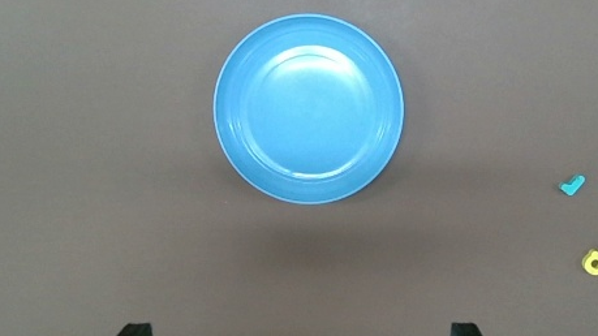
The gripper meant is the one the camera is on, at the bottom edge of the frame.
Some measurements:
Operator: How far in the gripper's pointing direction does the blue plate seen at (309, 95) lie beyond the fingertips? Report lengths in centimetres. Return JSON.
Robot: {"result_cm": 37.9}
